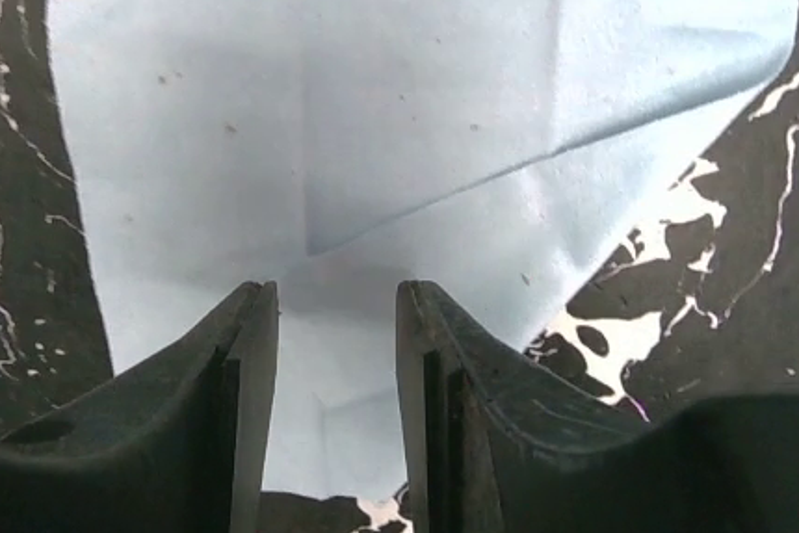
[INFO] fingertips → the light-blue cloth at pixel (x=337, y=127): 0.031 m
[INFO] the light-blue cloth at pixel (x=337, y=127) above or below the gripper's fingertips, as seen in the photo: above
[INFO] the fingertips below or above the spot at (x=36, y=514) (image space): above
